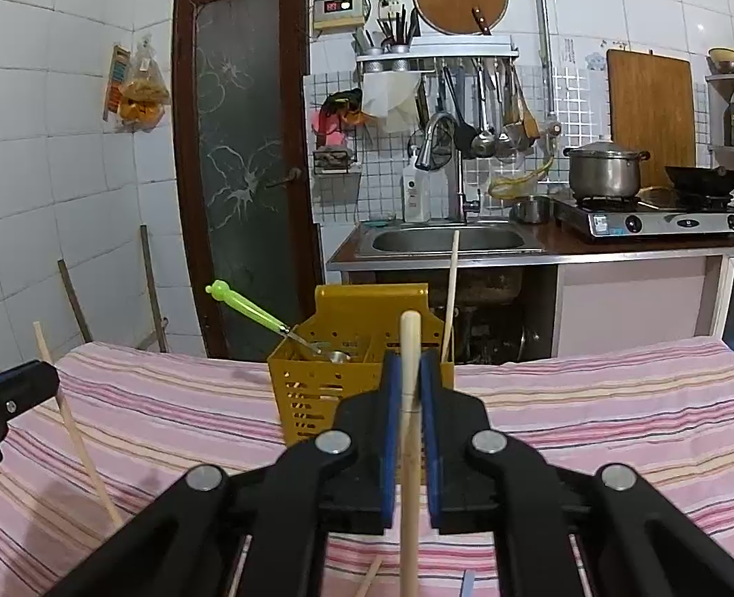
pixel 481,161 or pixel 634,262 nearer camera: pixel 634,262
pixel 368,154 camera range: 1.5 m
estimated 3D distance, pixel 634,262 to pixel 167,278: 1.9 m
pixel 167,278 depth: 1.9 m
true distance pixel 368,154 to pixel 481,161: 0.4 m
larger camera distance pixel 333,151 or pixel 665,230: pixel 333,151
